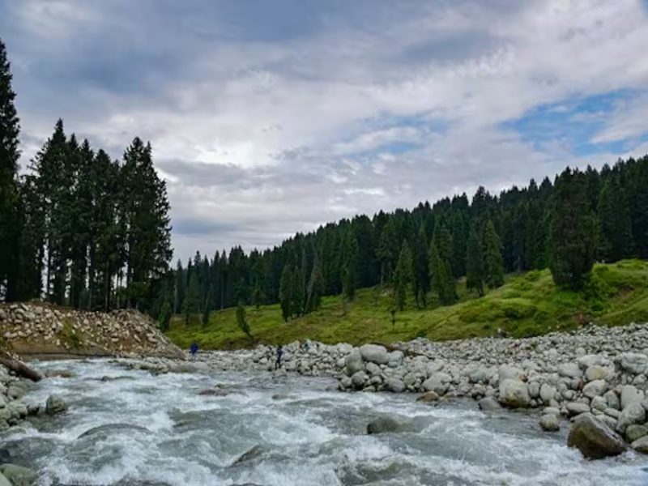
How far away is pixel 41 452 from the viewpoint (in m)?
15.0

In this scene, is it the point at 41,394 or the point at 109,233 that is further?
the point at 109,233

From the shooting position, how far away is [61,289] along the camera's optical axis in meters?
55.8

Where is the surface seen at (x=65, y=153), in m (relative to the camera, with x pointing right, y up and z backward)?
(-26.03, 9.00, -56.47)

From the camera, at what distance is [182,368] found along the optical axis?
126 ft

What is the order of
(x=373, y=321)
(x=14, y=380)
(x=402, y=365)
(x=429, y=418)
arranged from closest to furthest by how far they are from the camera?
(x=429, y=418), (x=14, y=380), (x=402, y=365), (x=373, y=321)

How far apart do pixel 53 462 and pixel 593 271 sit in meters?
62.0

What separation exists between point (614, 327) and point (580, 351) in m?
14.4

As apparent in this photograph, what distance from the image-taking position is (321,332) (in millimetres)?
73438

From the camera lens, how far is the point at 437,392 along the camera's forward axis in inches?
1096

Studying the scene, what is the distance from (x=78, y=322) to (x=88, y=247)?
13.3m

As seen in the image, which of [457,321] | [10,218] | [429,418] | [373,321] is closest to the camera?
[429,418]

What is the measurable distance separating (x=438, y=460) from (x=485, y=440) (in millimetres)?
3100

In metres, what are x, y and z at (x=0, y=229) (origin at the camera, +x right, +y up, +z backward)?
(-26.47, 1.09, -45.94)

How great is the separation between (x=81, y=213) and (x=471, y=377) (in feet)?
128

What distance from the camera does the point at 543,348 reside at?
4119cm

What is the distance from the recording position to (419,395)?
2744 cm

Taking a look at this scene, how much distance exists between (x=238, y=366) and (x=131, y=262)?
1672 centimetres

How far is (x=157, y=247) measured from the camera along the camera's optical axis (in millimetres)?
55531

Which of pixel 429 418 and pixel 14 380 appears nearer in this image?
pixel 429 418

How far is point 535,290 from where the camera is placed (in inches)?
2611

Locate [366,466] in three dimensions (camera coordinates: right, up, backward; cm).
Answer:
(108, -570, -1428)

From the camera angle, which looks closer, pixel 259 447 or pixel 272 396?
pixel 259 447
